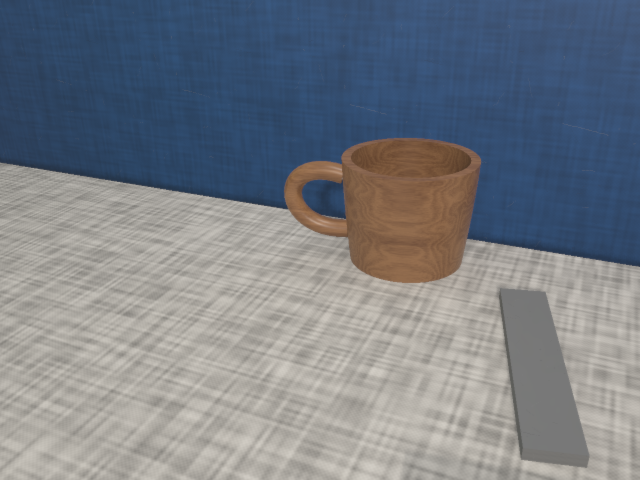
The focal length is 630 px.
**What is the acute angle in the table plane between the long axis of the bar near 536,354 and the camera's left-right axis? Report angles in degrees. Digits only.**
79

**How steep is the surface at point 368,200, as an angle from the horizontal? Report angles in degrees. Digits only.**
86

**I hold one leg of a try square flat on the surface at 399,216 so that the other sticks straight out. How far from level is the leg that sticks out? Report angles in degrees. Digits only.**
5

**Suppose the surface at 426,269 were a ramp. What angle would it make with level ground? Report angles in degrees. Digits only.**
84

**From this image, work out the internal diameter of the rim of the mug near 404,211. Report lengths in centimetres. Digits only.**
6

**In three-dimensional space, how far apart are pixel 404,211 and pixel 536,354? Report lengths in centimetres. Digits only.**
9

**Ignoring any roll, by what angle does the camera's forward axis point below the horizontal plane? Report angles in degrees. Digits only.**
26

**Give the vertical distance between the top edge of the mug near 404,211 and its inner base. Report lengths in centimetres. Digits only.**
5

